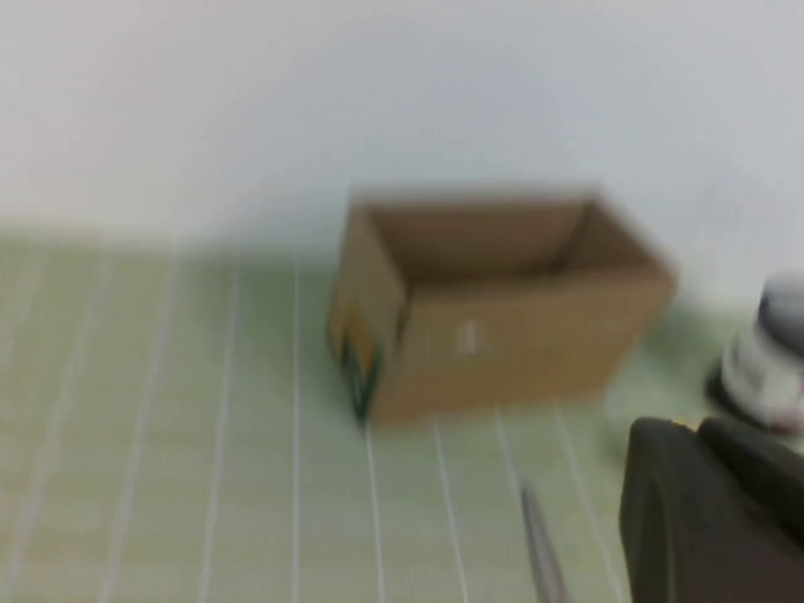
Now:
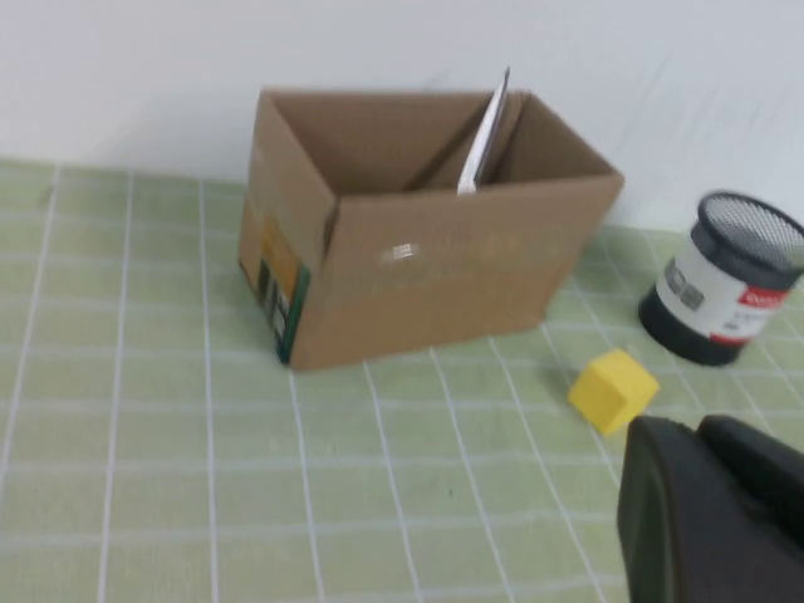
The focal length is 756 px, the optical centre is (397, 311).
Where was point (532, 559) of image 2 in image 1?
out of view
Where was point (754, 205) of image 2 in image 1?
out of view
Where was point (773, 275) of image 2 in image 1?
out of view
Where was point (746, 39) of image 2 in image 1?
out of view
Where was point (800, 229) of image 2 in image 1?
out of view
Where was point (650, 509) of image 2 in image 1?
on the gripper
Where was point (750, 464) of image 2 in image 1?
on the gripper
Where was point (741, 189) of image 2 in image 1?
out of view
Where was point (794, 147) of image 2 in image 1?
out of view
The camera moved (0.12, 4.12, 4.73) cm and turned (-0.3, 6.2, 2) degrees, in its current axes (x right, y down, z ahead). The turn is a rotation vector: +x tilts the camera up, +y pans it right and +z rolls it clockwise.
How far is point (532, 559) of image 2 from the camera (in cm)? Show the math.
In image 1: out of view, so can't triangulate
Depth ≈ 38.0 cm
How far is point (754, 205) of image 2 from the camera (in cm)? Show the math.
In image 1: out of view, so can't triangulate
Depth ≈ 53.7 cm
